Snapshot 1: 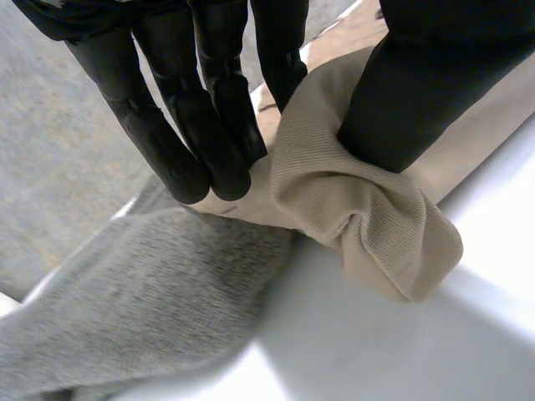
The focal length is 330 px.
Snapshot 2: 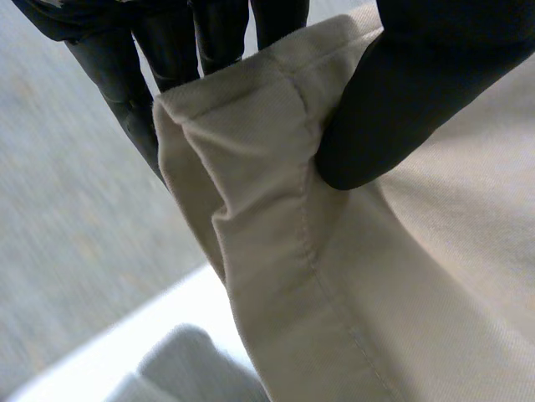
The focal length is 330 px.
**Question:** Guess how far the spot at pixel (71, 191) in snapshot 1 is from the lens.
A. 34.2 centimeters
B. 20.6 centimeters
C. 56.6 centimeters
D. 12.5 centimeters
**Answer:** C.

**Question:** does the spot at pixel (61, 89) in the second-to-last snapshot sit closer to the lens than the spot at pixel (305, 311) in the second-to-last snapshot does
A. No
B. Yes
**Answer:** A.

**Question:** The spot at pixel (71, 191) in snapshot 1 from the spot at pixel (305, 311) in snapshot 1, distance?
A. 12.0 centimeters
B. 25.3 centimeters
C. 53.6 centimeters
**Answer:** C.

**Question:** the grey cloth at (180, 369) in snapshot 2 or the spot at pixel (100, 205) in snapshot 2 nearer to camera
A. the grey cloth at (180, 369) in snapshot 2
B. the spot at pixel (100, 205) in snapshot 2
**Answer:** A.

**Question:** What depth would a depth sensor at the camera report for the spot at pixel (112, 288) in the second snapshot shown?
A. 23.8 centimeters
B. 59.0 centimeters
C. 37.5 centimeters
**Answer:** B.

